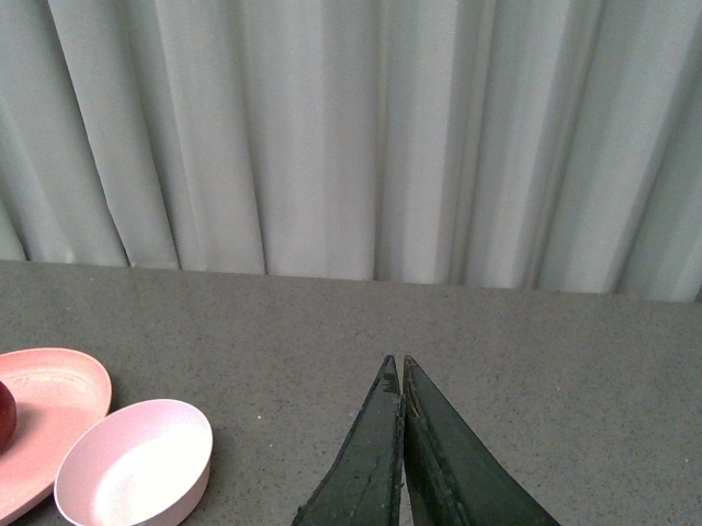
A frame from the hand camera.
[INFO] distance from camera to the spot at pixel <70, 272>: 70cm
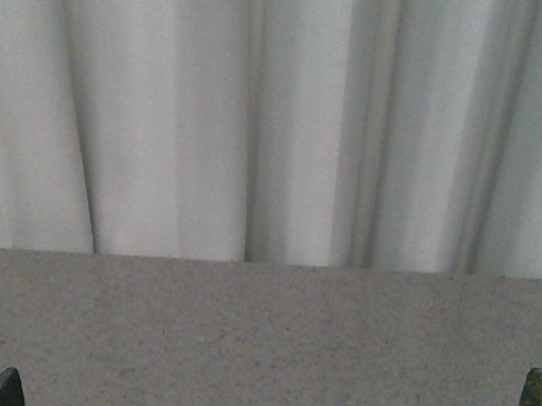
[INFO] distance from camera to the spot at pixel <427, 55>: 62cm
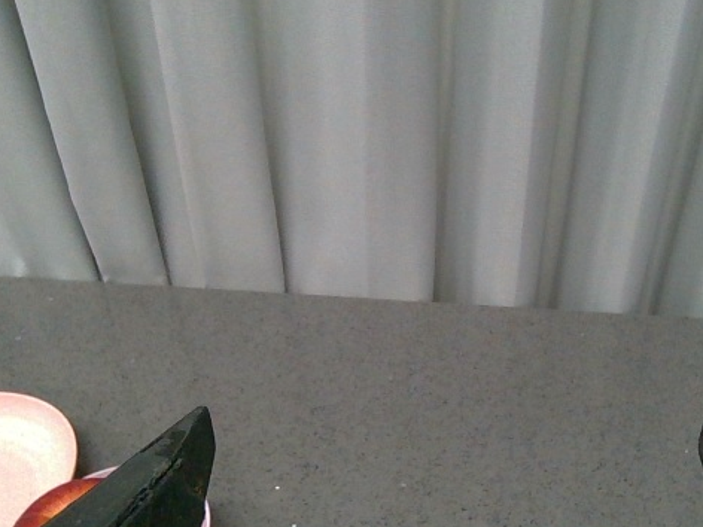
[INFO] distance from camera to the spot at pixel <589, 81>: 58cm
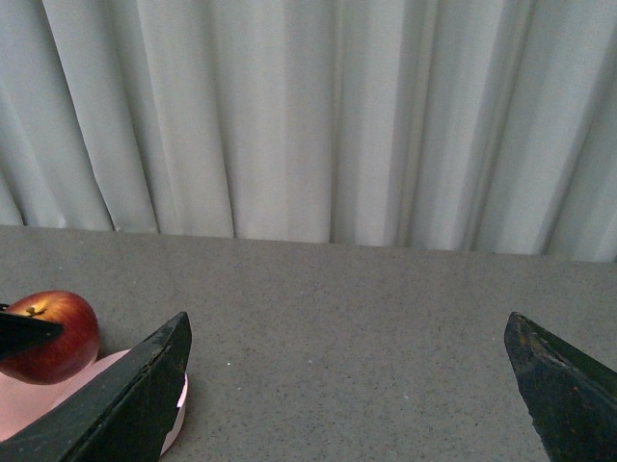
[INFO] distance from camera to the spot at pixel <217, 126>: 60cm
